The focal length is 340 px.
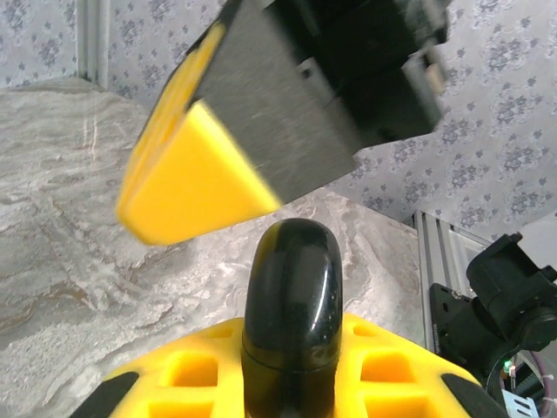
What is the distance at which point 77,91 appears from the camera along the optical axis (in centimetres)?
61.3

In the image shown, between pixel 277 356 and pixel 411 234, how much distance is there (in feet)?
1.878

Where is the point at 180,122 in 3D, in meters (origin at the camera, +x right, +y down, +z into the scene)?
(-0.025, -0.021, 0.083)

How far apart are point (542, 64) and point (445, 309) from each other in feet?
1.281

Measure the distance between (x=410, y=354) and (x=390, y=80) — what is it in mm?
76

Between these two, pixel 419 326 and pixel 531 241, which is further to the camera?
pixel 419 326

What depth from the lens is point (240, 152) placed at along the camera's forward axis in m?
0.086

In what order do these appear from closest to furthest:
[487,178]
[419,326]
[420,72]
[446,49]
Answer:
[420,72]
[419,326]
[446,49]
[487,178]

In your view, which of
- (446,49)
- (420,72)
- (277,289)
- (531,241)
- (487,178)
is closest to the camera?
(277,289)

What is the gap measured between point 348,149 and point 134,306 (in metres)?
0.285

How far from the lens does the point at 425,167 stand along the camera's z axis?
0.628m

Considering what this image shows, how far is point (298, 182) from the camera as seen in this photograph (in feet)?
0.317

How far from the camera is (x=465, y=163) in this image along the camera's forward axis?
0.604 meters

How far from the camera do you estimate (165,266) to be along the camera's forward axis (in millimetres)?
366

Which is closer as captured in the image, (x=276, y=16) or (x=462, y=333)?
(x=276, y=16)

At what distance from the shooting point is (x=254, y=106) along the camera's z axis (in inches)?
3.46

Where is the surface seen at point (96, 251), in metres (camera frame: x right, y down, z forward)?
(-0.193, 0.043, 0.351)

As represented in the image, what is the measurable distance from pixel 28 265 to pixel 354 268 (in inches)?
14.52

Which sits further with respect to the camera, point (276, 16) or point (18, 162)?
point (18, 162)

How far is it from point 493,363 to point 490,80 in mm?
418

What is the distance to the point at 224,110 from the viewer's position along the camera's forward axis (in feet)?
0.273

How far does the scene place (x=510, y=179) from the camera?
1.948ft

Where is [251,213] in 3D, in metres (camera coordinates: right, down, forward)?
(-0.008, 0.001, 0.091)
